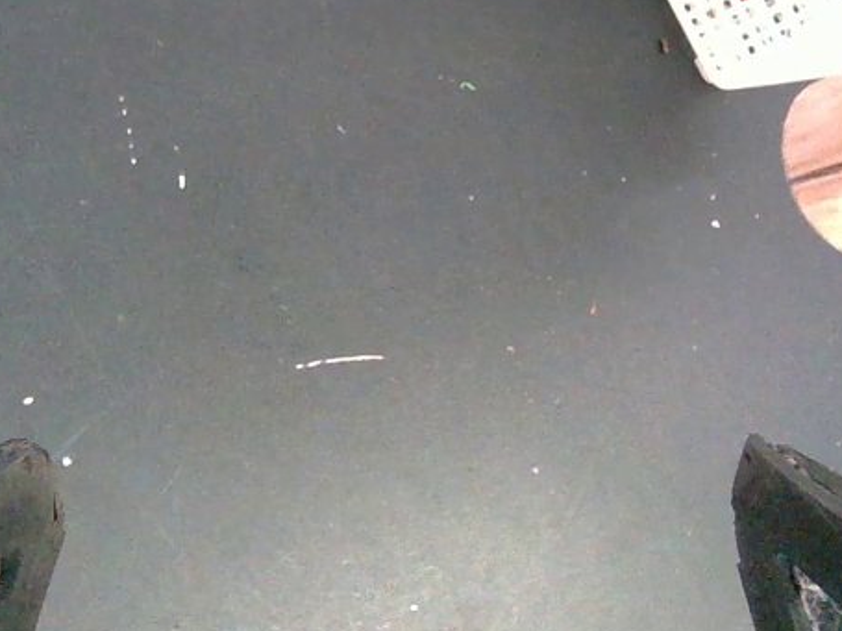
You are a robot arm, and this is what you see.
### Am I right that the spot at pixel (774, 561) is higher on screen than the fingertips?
no

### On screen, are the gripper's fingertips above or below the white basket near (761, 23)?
below

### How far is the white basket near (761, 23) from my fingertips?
0.430 m

